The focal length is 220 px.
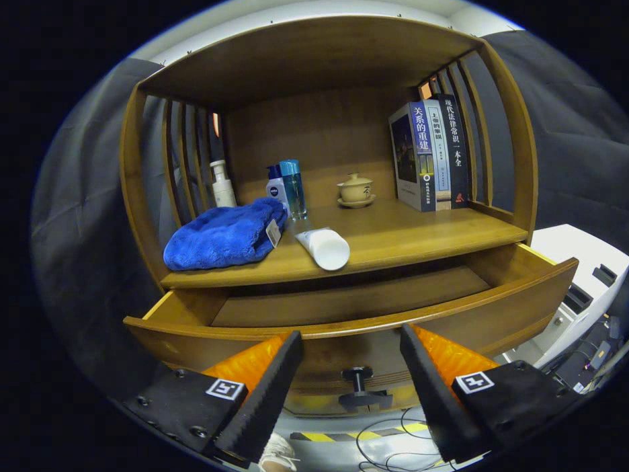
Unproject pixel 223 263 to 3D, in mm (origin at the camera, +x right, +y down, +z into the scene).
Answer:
(-118, 39, 265)

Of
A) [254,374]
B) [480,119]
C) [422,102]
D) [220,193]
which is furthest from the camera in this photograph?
[220,193]

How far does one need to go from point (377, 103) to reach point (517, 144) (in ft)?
1.290

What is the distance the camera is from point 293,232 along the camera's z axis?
1.246ft

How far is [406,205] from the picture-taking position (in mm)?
437

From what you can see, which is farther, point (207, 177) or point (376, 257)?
point (207, 177)

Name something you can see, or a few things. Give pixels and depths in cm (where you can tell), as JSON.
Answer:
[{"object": "folded blue towel", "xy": [224, 236], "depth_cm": 26.4}, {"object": "countertop", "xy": [422, 233], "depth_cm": 27.1}, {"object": "wooden drawer", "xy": [355, 327]}, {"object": "white tube", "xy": [322, 247], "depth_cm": 22.4}, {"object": "lidded tea cup", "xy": [355, 189], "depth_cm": 45.3}, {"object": "white pump bottle", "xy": [222, 185], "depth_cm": 45.0}]

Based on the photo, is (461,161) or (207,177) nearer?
(461,161)

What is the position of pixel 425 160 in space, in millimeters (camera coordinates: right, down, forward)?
(189, -157, 332)

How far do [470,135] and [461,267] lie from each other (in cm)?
29.0

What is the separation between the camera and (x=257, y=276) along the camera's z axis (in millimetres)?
245

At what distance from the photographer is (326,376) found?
0.151 metres

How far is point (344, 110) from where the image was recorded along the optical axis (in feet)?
1.547

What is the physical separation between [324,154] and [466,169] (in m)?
0.335

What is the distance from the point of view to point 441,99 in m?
0.277

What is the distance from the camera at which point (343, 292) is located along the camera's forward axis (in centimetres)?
35.9

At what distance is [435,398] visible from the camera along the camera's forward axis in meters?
0.054

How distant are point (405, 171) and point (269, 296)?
39.6 centimetres
